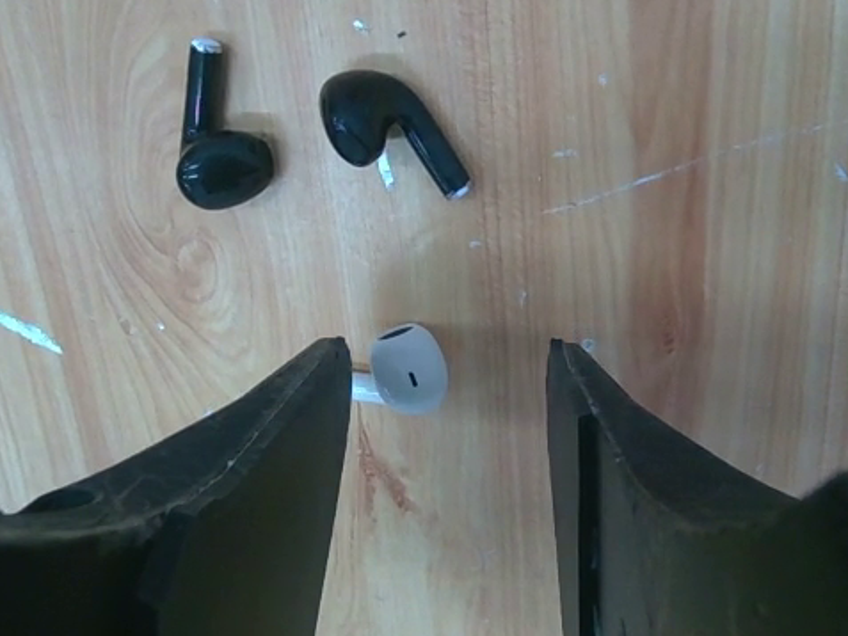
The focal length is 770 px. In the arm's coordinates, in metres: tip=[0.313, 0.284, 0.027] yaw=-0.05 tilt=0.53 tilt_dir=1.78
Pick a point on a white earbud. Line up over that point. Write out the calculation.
White earbud: pixel (406, 381)
Spot straight below the gripper: (449, 334)
Offset right in the image ≈ -0.009 m
Offset up in the image ≈ -0.009 m
Image right, in the arm's axes = (cos(yaw), sin(yaw)) = (cos(-0.05), sin(-0.05)) = (0.999, -0.050)
Image up, in the arm's axes = (-sin(yaw), cos(yaw)) = (0.050, 0.999)
Move = offset right × image right + offset up × image up = -0.009 × (0.999, -0.050) + (-0.009) × (0.050, 0.999) = (-0.009, -0.009) m
Target = tip + move = (0.313, 0.284) + (-0.009, -0.009) = (0.304, 0.275) m
Distance to move = √((-0.009)² + (-0.009)²) = 0.013 m
Lined up already (within 0.02 m)? 0.013 < 0.02, so yes
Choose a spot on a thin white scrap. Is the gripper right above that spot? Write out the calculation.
Thin white scrap: pixel (29, 331)
Spot straight below the gripper: (449, 334)
Offset right in the image ≈ -0.105 m
Offset up in the image ≈ -0.008 m
Image right, in the arm's axes = (cos(yaw), sin(yaw)) = (cos(-0.05), sin(-0.05)) = (0.999, -0.050)
Image up, in the arm's axes = (-sin(yaw), cos(yaw)) = (0.050, 0.999)
Move = offset right × image right + offset up × image up = -0.105 × (0.999, -0.050) + (-0.008) × (0.050, 0.999) = (-0.105, -0.003) m
Target = tip + move = (0.313, 0.284) + (-0.105, -0.003) = (0.208, 0.281) m
Distance to move = √((-0.105)² + (-0.003)²) = 0.105 m
Lined up (within 0.02 m)? 0.105 ≥ 0.02, so no
